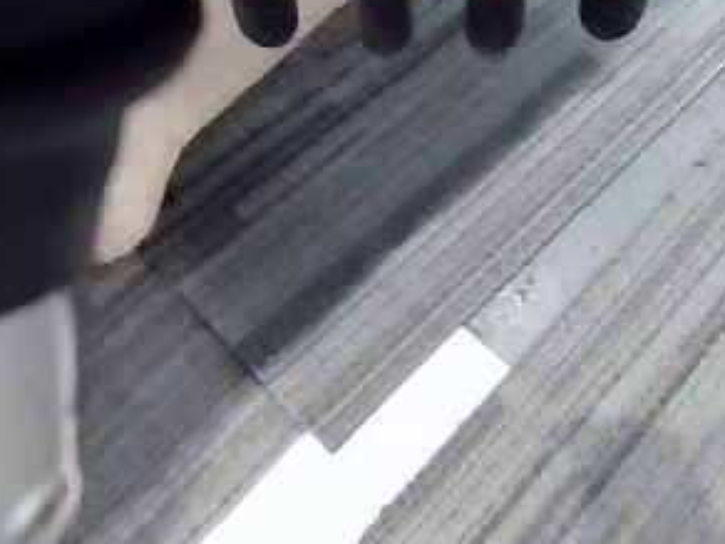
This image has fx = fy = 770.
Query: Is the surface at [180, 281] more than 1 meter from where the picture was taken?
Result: no
